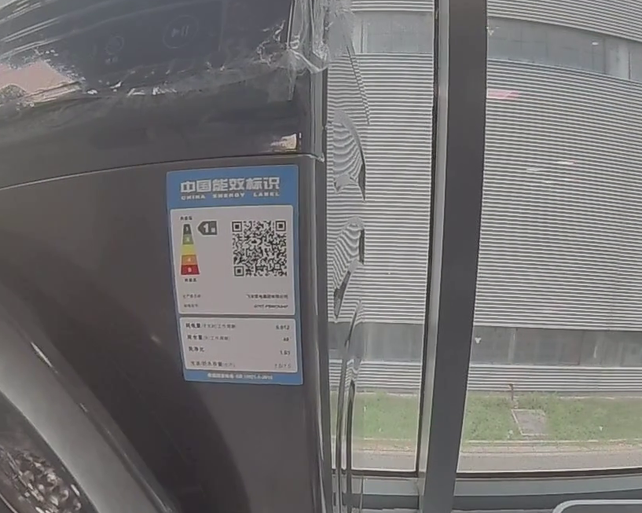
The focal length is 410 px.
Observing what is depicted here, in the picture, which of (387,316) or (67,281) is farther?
(387,316)

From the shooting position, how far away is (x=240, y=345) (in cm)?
20.3

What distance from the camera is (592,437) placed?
80.3cm

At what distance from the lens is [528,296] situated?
80.3 centimetres

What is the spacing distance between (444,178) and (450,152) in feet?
0.148

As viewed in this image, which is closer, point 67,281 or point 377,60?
point 67,281

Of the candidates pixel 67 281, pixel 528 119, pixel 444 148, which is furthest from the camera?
pixel 528 119

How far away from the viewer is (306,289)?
7.74 inches

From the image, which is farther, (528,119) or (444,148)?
(528,119)

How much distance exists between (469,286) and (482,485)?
1.740 ft

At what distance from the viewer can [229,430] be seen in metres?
0.211

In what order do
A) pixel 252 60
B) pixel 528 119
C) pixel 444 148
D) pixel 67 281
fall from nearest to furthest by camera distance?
1. pixel 252 60
2. pixel 67 281
3. pixel 444 148
4. pixel 528 119

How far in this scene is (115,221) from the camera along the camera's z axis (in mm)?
206

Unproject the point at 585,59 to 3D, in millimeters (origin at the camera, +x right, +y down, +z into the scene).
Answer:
(528, -438, 726)

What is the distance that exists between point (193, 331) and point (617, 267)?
900 mm

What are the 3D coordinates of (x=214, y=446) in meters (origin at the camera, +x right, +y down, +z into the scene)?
(-0.063, 0.105, 0.214)

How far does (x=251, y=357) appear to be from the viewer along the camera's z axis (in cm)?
20.3

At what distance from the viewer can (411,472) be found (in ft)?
2.857

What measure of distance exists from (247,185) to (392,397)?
2.539 feet

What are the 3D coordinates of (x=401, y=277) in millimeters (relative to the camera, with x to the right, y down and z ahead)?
(162, 41, 828)

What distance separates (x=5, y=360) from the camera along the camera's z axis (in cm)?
19.4

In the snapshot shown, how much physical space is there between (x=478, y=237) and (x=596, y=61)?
19.67 inches

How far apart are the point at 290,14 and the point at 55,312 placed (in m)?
0.202
